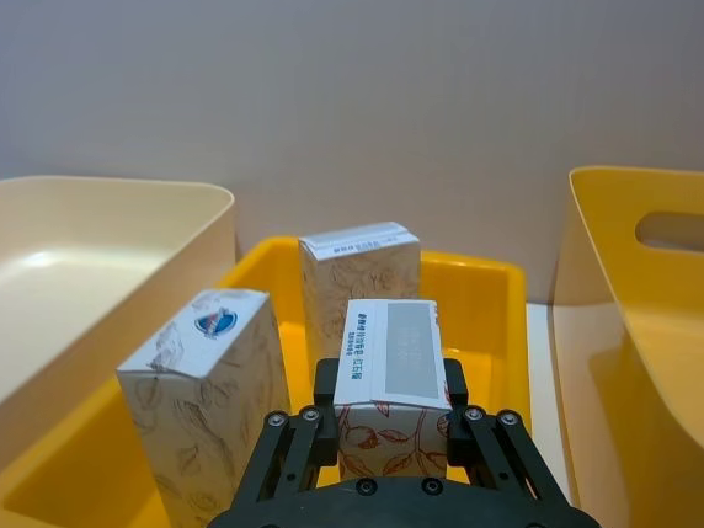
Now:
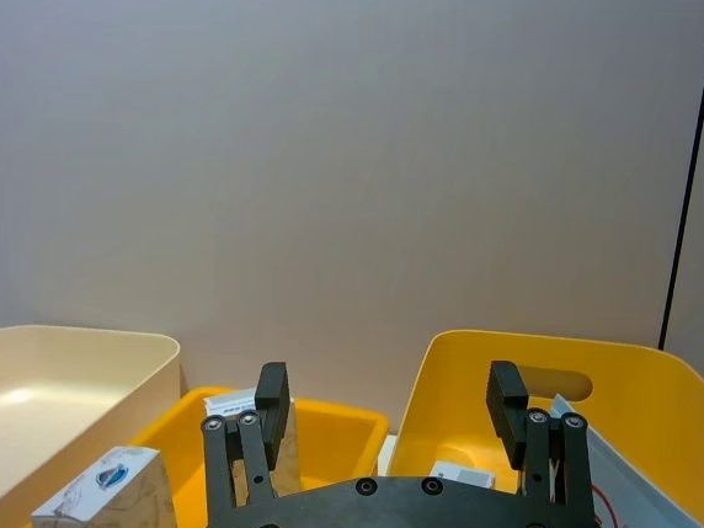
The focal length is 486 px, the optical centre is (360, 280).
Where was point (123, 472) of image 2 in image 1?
[231, 317]
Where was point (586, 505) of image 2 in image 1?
on the gripper
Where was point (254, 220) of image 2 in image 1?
[329, 21]
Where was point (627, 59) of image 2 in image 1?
out of view
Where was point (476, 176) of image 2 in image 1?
out of view
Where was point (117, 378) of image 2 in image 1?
[154, 238]
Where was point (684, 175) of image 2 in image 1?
out of view
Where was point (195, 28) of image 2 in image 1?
out of view
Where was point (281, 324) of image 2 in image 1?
[359, 165]
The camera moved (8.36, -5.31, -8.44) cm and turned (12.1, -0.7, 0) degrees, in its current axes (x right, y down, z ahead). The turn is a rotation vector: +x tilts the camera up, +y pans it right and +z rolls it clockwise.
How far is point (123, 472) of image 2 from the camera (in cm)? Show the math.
In image 1: (231, 317)
Lens distortion: small
Corrected for the turn = (231, 317) rotated by (-12.1, 0.7, 0) degrees = (232, 423)
Parallax in x = 232 − 123 = 109 px
Pixels from centre = 232 − 360 = -128 px
Depth = (focal length × move right − pixels from centre × move ahead) ÷ parallax = (486 × 8.36 − (-128) × (-8.44)) ÷ 109 = (4062.96 − 1080.32) ÷ 109 = 2982.64 ÷ 109 = 27.4 cm
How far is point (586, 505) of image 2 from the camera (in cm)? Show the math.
In image 1: it moves with the camera, so can't triangulate
Depth ≈ 12.8 cm
